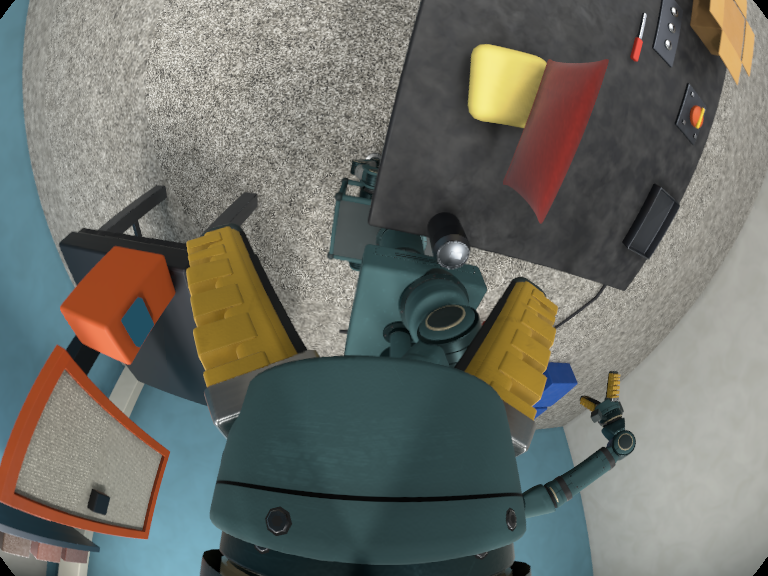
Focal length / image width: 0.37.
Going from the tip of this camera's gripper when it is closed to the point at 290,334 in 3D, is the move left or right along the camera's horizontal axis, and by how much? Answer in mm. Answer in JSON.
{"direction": "left", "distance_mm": 22}

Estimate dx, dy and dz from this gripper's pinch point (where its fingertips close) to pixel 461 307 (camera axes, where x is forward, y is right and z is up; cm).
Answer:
(36.0, 13.7, -3.8)

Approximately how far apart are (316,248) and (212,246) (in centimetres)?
165.9

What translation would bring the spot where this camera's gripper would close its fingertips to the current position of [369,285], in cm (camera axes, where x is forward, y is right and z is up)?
(50.8, -3.0, 0.1)

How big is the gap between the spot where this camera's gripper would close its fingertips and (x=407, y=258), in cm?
53.6

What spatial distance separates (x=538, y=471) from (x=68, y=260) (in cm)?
553.7

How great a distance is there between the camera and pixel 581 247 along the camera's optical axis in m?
0.666

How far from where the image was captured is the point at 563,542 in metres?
2.315

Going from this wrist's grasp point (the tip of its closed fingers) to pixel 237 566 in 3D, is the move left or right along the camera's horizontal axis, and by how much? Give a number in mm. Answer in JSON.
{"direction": "left", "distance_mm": 22}

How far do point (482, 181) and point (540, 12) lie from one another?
421 millimetres

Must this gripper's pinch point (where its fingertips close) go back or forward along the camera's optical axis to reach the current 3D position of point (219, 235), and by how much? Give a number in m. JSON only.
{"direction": "back", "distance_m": 0.029}

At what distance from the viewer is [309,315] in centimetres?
207.6

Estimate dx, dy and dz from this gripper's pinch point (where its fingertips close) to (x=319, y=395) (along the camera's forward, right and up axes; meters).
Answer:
(-0.077, -0.008, -0.021)

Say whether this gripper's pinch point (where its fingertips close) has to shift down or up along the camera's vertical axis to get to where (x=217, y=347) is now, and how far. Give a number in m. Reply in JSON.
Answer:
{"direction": "down", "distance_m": 0.018}

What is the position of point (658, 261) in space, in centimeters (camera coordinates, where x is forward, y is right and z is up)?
(164.9, 243.0, 23.5)

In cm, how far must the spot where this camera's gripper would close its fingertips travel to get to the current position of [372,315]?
57.5

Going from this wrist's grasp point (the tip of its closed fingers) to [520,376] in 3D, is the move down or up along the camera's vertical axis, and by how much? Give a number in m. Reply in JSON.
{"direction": "down", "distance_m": 0.029}

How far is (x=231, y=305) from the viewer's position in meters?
0.068

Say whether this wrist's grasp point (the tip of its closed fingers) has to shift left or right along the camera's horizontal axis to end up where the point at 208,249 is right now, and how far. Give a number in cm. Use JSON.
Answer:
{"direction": "left", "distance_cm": 5.7}

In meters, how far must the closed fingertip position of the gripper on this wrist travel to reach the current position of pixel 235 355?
0.069
